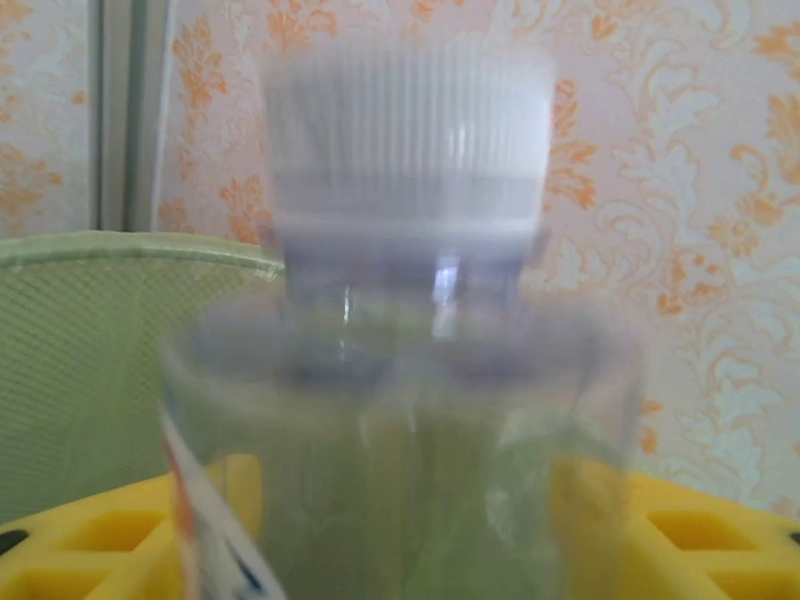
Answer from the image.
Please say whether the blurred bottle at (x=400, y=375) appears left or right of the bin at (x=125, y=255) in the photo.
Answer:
right
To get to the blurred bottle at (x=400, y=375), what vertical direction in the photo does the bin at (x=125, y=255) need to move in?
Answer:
down
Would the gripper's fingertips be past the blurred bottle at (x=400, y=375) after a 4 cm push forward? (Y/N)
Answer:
N
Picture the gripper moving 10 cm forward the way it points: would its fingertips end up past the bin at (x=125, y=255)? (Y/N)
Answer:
Y
